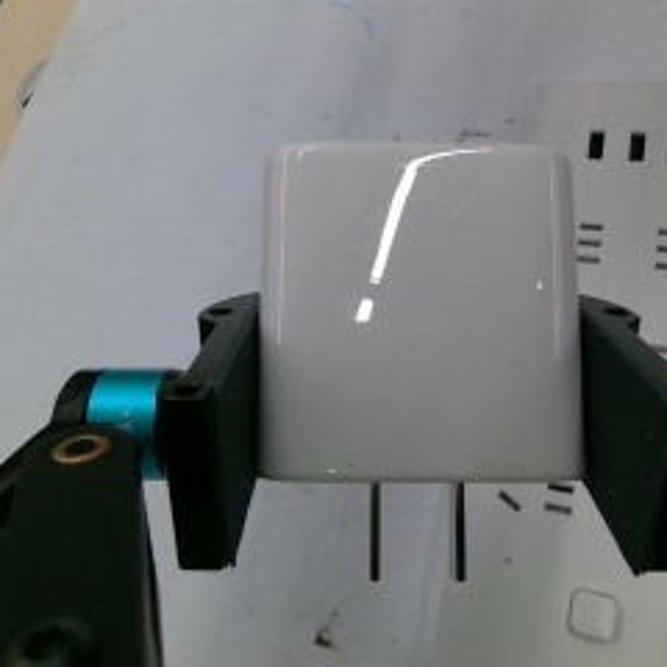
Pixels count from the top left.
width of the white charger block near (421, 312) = 4.2 centimetres
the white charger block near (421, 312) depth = 7.9 centimetres
